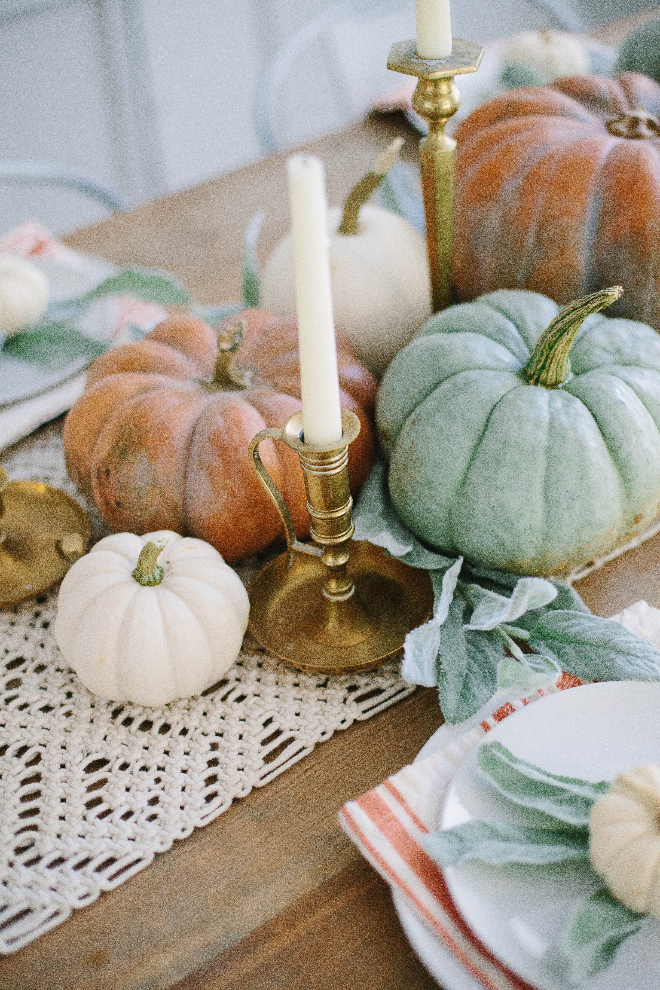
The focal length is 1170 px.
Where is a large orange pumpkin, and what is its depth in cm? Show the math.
Location: (204, 429)
Edges: (67, 461), (373, 390)
Span in the image = sqrt((373 - 67)^2 + (461 - 390)^2) = 314 px
Actual span: about 22.2 cm
Depth = focal length * actual span / span in the image = 1170 * 22.2 / 314 = 82.7 cm
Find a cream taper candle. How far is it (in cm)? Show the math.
Location: (315, 301)
Edges: (305, 154), (323, 446)
Span in the image = sqrt((323 - 305)^2 + (446 - 154)^2) = 293 px
Actual span: about 16.2 cm
Depth = focal length * actual span / span in the image = 1170 * 16.2 / 293 = 64.7 cm
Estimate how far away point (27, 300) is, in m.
1.036
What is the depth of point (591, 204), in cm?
87.0
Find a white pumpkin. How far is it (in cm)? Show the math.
Location: (363, 272)
Edges: (377, 155), (377, 377)
Span in the image = 377 - 155 = 222 px
Actual span: about 18.1 cm
Depth = focal length * actual span / span in the image = 1170 * 18.1 / 222 = 95.4 cm
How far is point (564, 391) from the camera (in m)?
0.775
